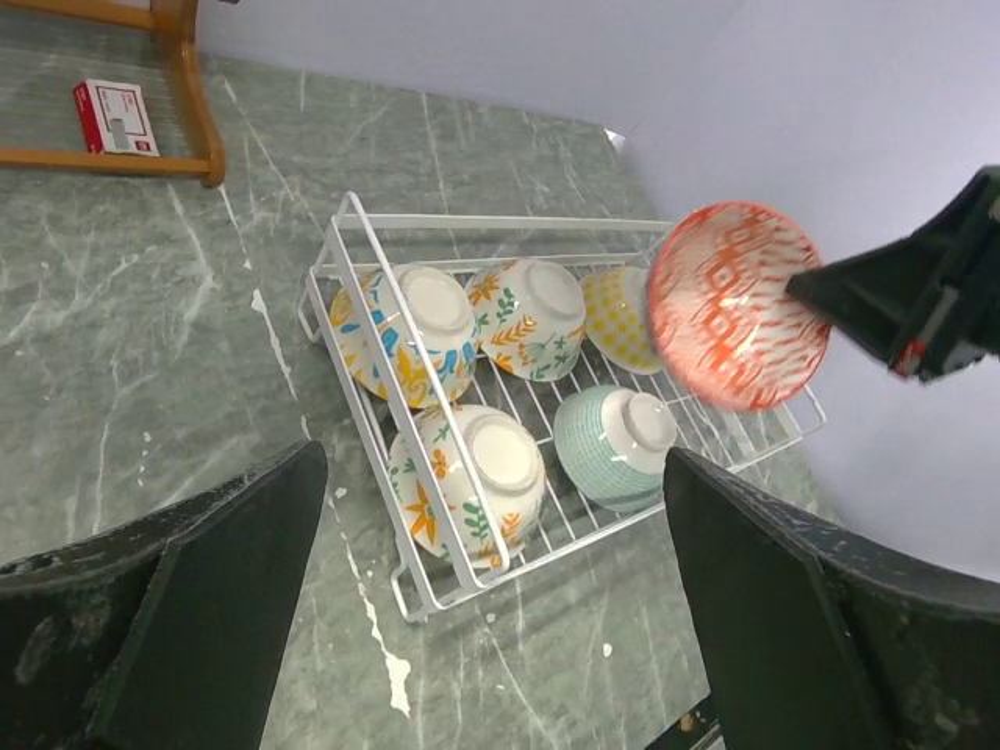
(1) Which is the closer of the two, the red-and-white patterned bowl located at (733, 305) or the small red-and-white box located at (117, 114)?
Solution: the red-and-white patterned bowl
